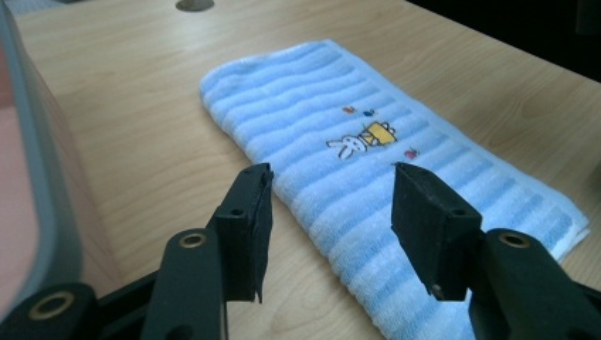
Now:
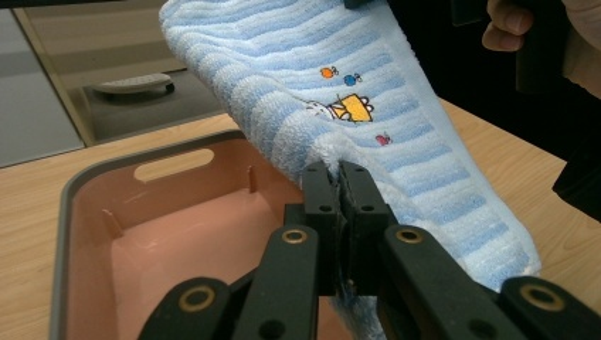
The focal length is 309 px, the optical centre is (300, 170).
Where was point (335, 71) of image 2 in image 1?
moved
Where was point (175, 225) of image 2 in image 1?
out of view
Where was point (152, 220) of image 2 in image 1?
out of view
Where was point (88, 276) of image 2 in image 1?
out of view
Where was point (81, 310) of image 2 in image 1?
out of view
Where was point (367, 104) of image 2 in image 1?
moved
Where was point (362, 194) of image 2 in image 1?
on the gripper
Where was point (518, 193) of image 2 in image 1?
[440, 81]
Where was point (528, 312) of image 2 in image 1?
on the gripper
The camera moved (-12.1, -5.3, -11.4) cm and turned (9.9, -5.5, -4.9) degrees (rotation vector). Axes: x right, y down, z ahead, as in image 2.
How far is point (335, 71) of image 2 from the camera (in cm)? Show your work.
Match in image 1: it moved, so can't triangulate
Estimated depth ≈ 20.2 cm
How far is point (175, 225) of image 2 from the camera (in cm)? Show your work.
Match in image 1: out of view, so can't triangulate
Estimated depth ≈ 34.8 cm
